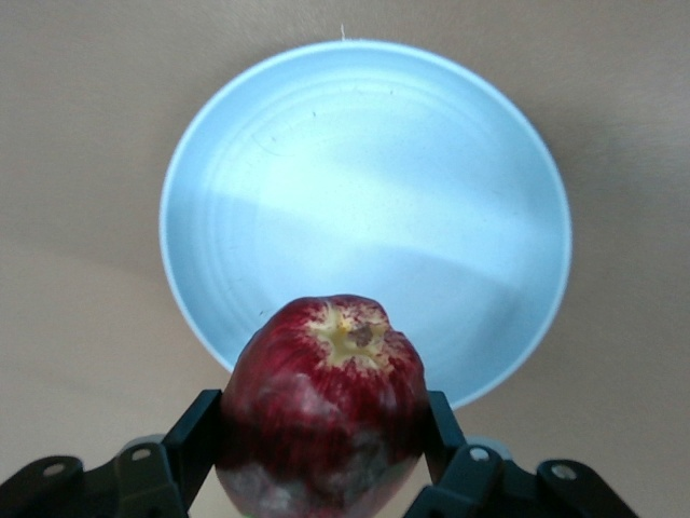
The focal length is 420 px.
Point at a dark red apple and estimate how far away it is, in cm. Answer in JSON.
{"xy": [325, 404], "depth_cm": 11.2}
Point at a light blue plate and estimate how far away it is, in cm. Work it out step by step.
Pixel: (362, 167)
Endpoints: (165, 182), (570, 249)
Size in pixels = √((570 − 165)² + (249 − 182)²) = 411 px
True size ≈ 19.3 cm
Depth = focal length × true size ÷ size in pixels = 420 × 19.3 ÷ 411 = 19.7 cm
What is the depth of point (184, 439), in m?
0.12
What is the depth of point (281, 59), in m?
0.18
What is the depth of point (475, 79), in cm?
17.5
